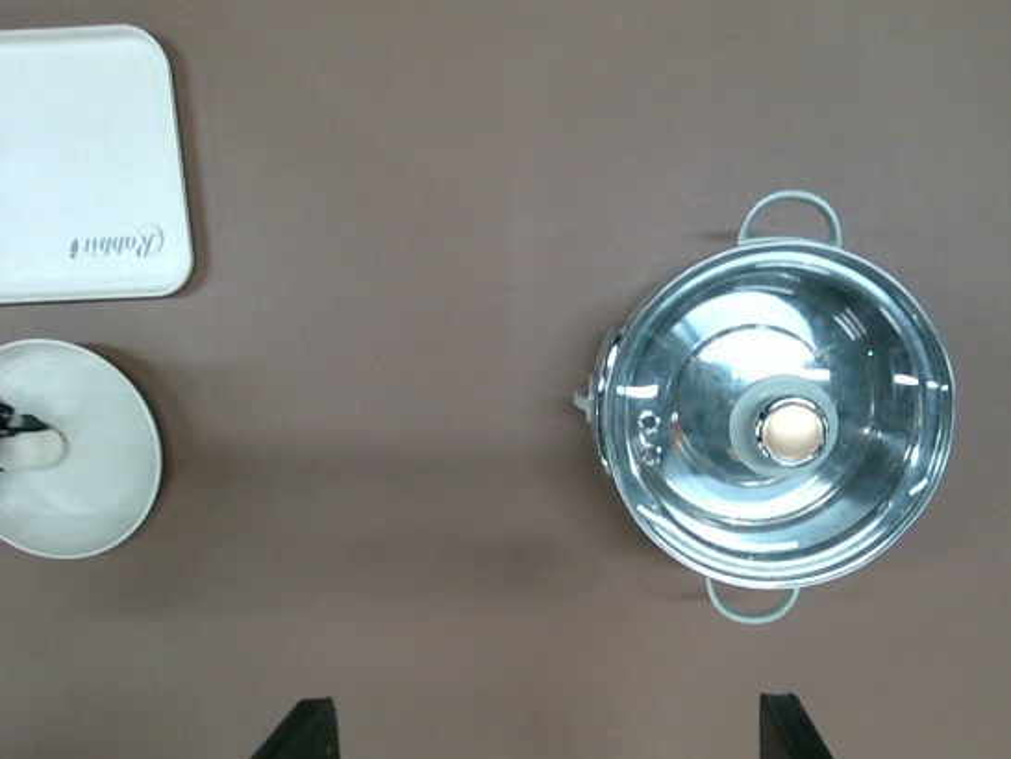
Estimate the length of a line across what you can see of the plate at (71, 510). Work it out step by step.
Actual span ≈ 19.1 cm
Edges: (81, 348), (81, 558)
Span in pixels = 558 − 348 = 210 px
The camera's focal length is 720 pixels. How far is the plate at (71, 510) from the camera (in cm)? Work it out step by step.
Distance = focal length × actual span / span in pixels = 720 × 19.1 / 210 = 65.5 cm
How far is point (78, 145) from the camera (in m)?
0.612
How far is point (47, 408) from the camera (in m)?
0.647
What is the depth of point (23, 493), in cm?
66.0
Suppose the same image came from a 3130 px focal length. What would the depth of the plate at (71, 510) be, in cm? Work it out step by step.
Distance = focal length × actual span / span in pixels = 3130 × 19.1 / 210 = 284.7 cm
